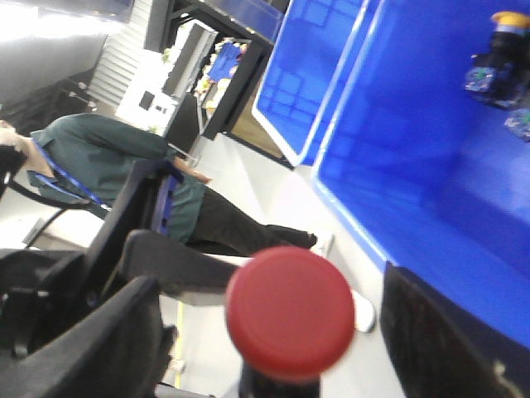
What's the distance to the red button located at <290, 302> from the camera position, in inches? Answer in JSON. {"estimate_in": 4.5}
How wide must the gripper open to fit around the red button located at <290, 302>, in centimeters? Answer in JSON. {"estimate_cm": 3.6}
